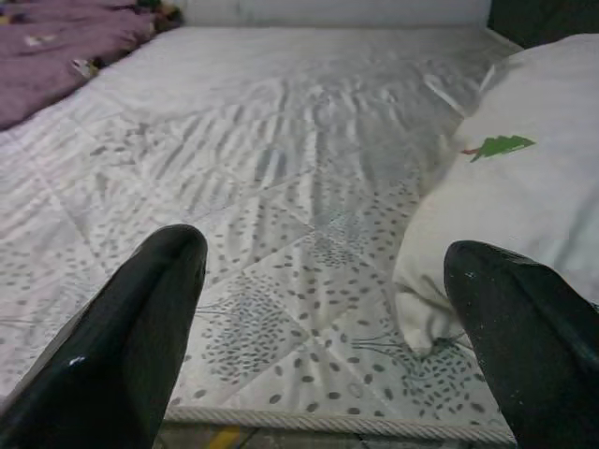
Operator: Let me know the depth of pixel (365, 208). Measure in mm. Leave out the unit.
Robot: 454
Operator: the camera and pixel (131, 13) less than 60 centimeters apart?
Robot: no
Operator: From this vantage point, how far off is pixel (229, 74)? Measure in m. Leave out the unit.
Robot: 0.877
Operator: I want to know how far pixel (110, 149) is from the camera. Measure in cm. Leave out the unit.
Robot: 58.2
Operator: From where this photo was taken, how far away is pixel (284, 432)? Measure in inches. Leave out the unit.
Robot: 10.1
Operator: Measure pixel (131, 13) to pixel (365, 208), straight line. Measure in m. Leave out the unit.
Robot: 1.164
